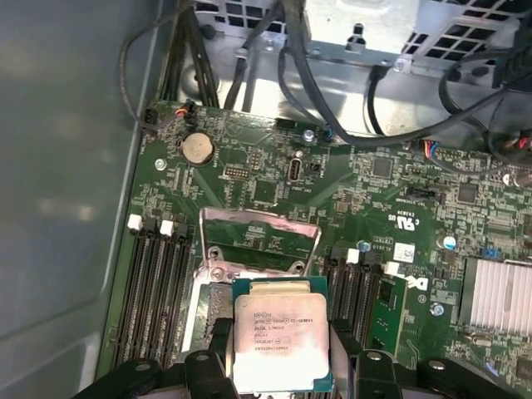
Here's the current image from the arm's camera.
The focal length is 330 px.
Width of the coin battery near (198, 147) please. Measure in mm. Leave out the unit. 23
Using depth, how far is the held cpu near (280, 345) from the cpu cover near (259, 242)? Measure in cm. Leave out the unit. 7.8
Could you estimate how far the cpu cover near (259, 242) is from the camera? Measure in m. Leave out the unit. 0.216
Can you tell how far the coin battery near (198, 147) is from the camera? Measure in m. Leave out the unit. 0.215
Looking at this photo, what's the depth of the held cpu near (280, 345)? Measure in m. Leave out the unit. 0.149
